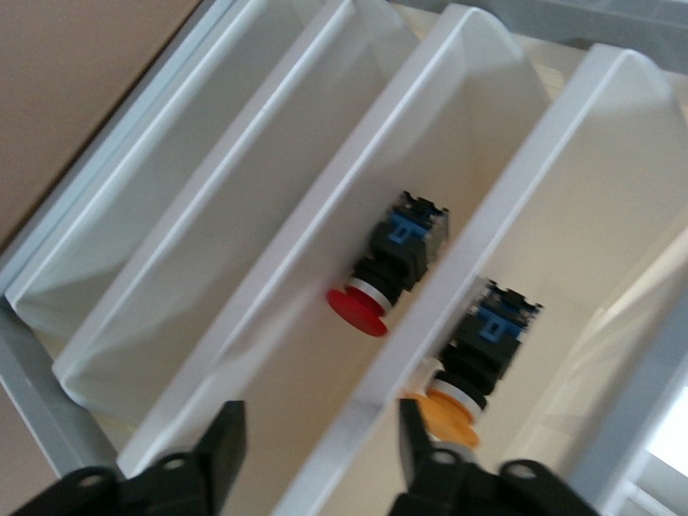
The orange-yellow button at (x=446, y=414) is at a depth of 18.7 centimeters.
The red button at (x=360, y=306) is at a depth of 21.1 centimeters.
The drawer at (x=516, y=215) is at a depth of 15.6 centimeters.
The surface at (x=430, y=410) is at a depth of 18.7 centimeters.
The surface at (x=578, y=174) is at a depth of 21.6 centimeters.
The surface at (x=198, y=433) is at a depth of 17.5 centimeters.
